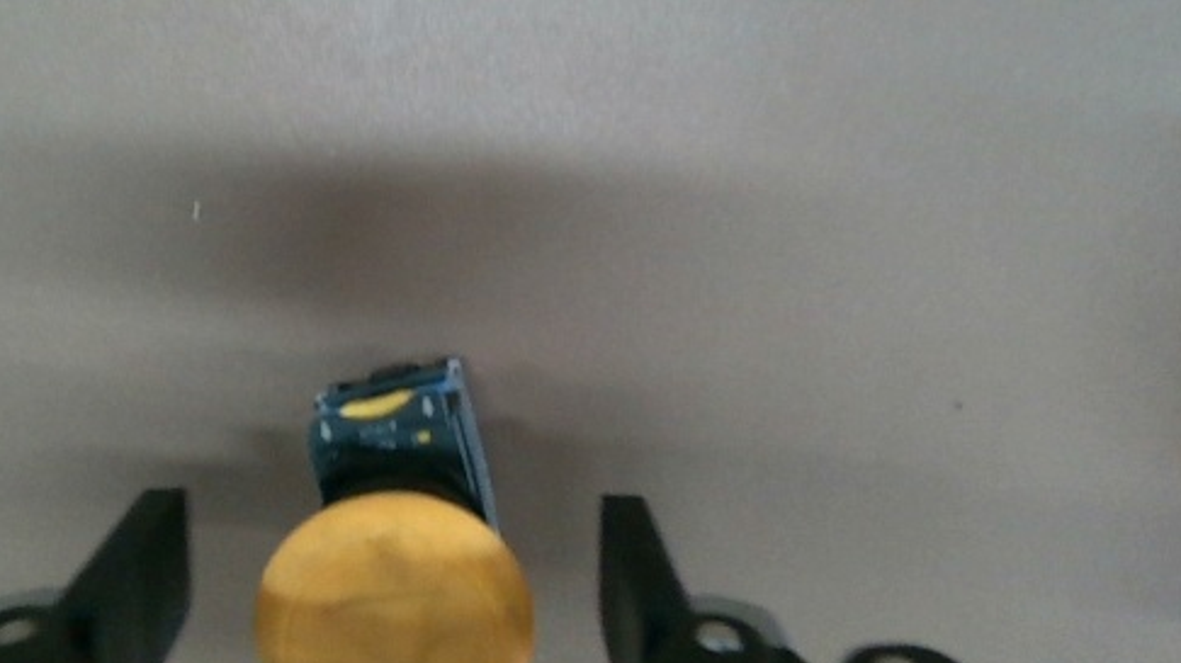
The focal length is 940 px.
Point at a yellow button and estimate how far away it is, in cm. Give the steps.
Location: (394, 603)
Endpoints: (256, 627), (533, 627)
Size in pixels = 533 - 256 = 277 px
Real size ≈ 3.9 cm
Depth = focal length × real size / size in pixels = 940 × 3.9 / 277 = 13.2 cm
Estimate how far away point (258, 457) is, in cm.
20.4
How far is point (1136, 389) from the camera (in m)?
0.210
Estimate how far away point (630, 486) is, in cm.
20.8
